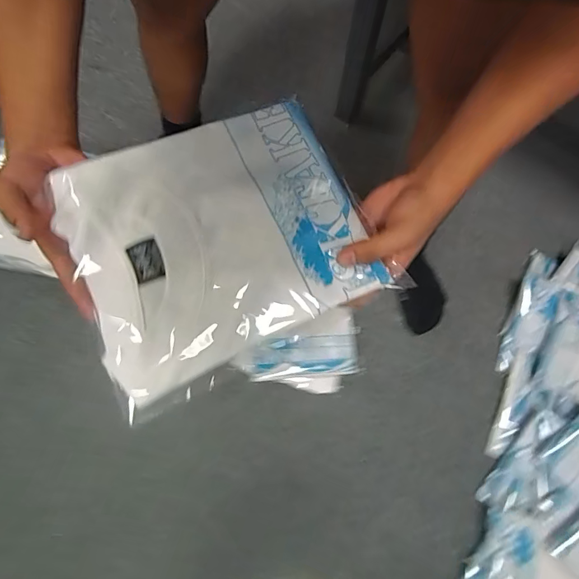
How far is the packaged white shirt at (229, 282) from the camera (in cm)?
36.5
